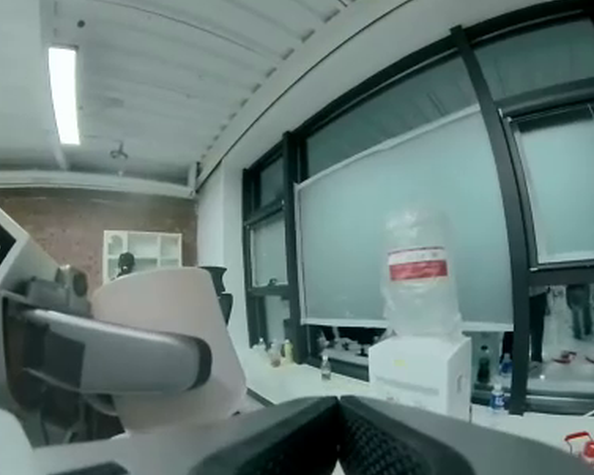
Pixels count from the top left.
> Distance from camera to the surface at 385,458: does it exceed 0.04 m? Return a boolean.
True
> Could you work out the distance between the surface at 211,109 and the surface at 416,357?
Approximately 2.58 m.
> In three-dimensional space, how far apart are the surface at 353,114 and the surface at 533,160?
Approximately 1.31 m.
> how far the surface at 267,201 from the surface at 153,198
Approximately 1.66 m.
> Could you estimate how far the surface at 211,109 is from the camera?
Approximately 2.23 m.
